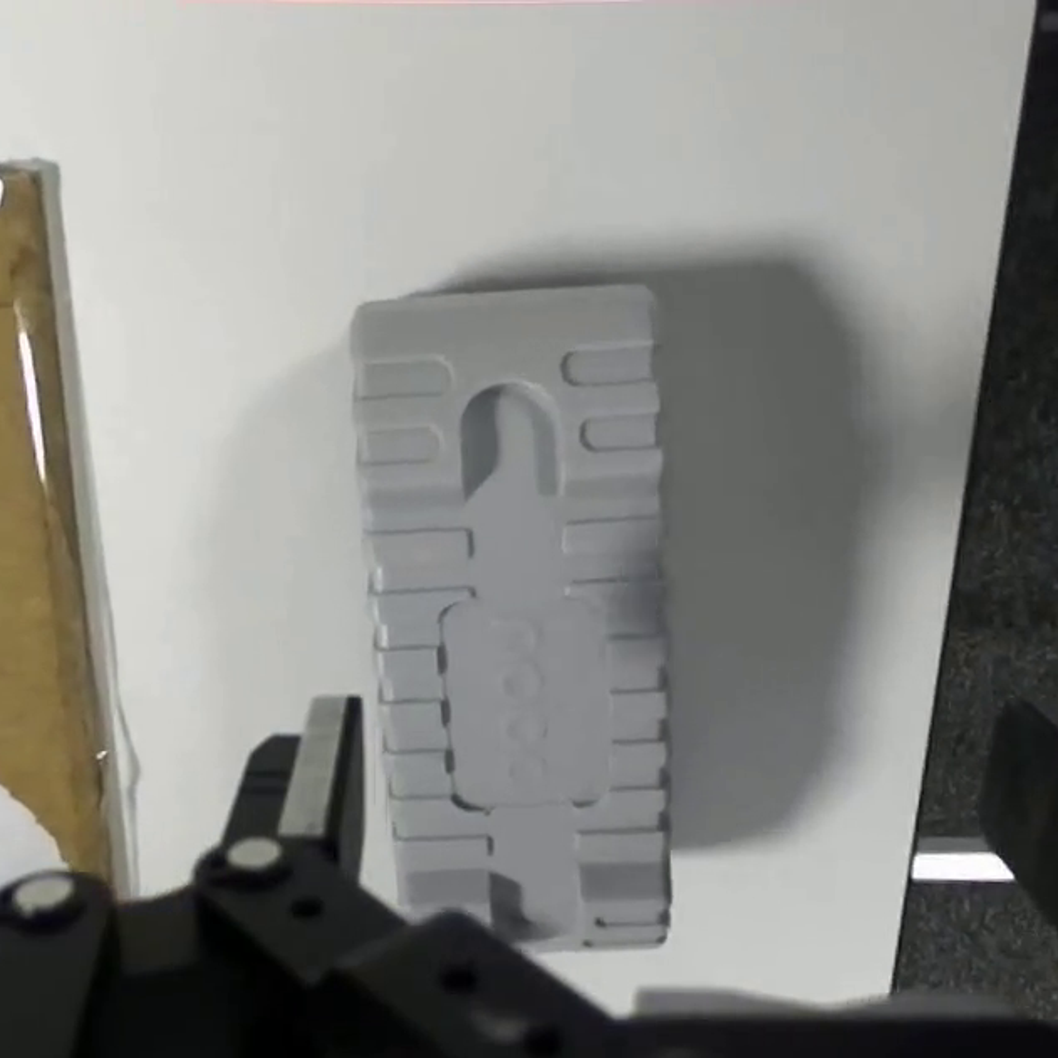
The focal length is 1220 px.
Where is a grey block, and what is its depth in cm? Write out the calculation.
Pixel: (508, 399)
Opposite edges: (374, 629), (660, 613)
Size in the image = sqrt((660 - 374)^2 + (629 - 613)^2) = 286 px
Actual size: about 4.8 cm
Distance = focal length * actual size / size in the image = 1220 * 4.8 / 286 = 20.5 cm
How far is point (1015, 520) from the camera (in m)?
1.014
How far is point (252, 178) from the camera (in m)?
0.239
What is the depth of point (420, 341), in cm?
20.4
